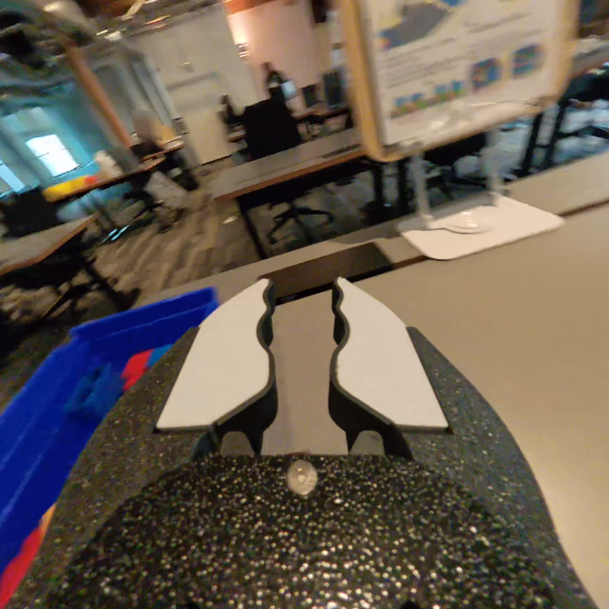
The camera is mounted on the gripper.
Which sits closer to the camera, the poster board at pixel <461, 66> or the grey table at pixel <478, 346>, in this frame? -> grey table
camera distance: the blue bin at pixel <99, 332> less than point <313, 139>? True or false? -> True
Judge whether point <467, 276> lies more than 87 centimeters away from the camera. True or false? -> False
